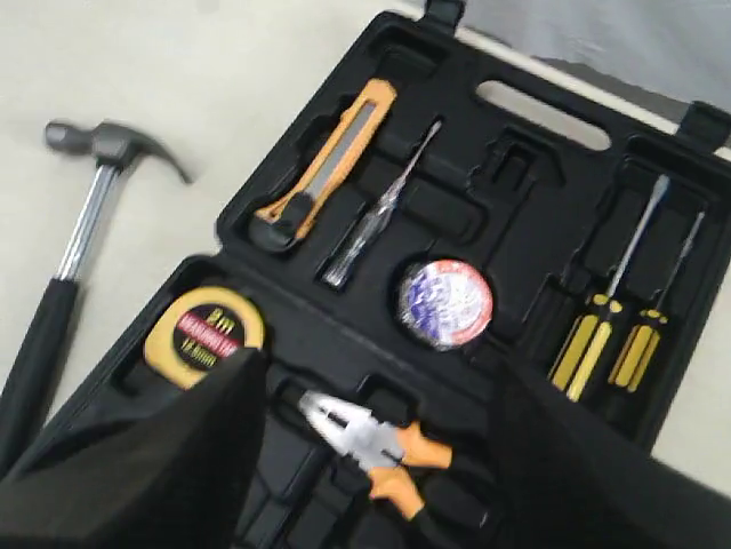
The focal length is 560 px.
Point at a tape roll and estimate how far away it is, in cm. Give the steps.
Pixel: (446, 302)
Edges: (411, 332), (479, 272)
Apparent size = sqrt((479 - 411)^2 + (332 - 272)^2) = 91 px
Physical size ≈ 4.9 cm
Depth = focal length * physical size / apparent size = 560 * 4.9 / 91 = 30.2 cm
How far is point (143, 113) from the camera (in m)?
0.40
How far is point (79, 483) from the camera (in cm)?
6.5
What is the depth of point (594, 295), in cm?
31.8
